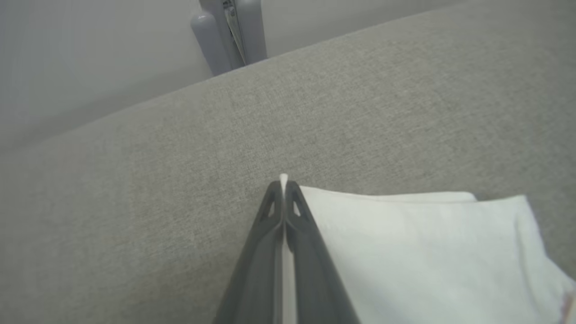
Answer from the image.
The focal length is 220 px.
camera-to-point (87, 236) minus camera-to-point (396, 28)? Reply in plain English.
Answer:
Something like -5.5 centimetres.
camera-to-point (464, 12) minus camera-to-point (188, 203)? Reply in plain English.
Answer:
Something like 6.0 centimetres.
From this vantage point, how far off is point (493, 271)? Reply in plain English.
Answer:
Maybe 9.6 centimetres.
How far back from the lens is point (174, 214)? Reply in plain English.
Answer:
Looks like 10.2 centimetres.
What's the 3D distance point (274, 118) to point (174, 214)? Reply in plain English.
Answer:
I'd say 7.0 centimetres.
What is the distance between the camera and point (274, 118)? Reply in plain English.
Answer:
Estimated at 12.2 centimetres.
